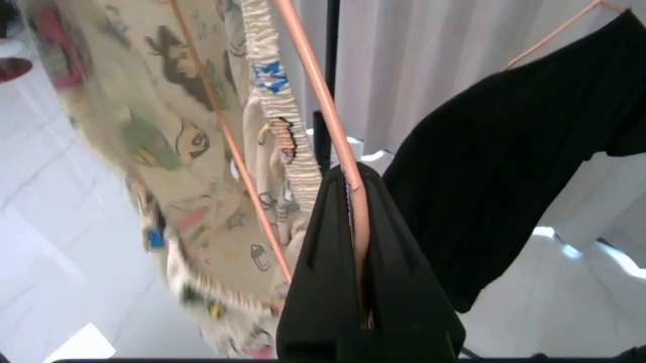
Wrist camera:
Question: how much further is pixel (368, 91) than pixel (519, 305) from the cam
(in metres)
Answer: 0.240 m

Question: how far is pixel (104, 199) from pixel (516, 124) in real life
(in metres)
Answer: 1.548 m

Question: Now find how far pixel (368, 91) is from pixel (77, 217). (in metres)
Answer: 1.318 m

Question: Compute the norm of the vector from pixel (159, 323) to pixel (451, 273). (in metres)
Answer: 0.931 m

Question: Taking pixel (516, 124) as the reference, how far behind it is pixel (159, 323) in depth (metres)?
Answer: 0.609 m

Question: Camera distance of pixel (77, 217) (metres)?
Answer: 1.322 m

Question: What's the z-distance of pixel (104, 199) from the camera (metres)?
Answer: 1.400 m

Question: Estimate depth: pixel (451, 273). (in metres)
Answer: 0.698 m

